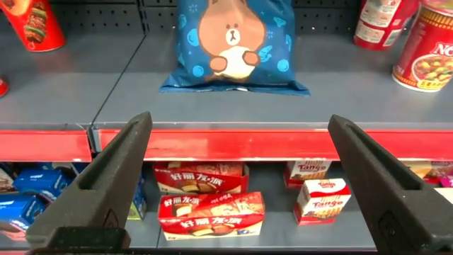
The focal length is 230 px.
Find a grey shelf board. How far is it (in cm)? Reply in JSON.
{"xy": [61, 80], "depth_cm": 35.5}
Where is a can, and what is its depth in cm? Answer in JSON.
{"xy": [30, 15], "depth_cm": 38.0}
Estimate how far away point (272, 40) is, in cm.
29.8
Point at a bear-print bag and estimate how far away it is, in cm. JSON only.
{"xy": [235, 40], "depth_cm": 28.7}
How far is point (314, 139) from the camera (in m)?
0.288
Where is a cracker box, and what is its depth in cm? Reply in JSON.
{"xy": [208, 215], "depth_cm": 50.8}
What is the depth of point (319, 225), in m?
0.598
